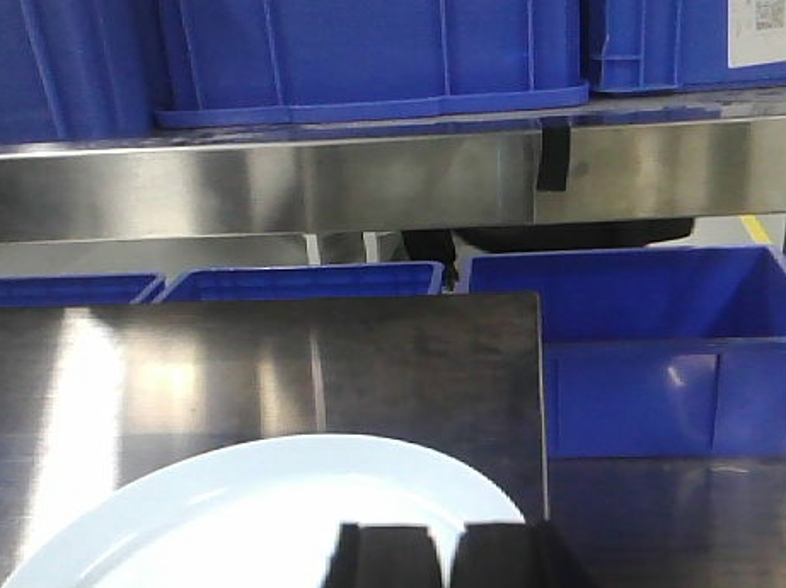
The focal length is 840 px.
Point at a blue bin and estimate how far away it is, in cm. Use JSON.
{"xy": [667, 31], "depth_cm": 66.5}
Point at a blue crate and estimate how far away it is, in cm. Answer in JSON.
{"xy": [686, 351], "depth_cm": 102.2}
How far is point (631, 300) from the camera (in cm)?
119.2
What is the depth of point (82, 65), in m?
0.599
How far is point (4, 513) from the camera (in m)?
0.376
